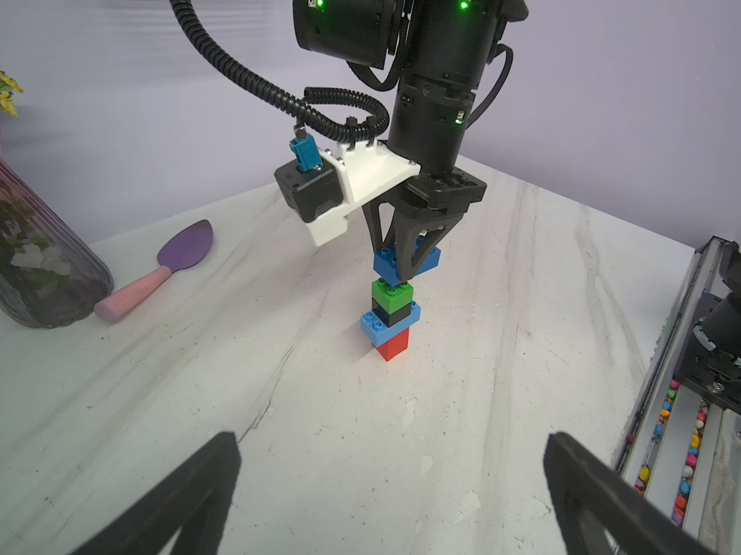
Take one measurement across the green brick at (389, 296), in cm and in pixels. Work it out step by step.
Physical span ≈ 4.2 cm
Opposite edges: (372, 293), (411, 301)
Span in pixels = √((411 - 372)² + (301 - 293)²) = 40 px
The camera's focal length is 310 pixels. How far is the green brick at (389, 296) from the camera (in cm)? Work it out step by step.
Distance from the camera = focal length × physical span / span in pixels = 310 × 4.2 / 40 = 32.5 cm
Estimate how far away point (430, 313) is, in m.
0.43
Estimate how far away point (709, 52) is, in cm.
51.8
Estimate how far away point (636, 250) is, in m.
0.58
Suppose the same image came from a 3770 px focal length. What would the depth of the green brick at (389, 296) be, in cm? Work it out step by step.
Distance from the camera = focal length × physical span / span in pixels = 3770 × 4.2 / 40 = 395.9 cm
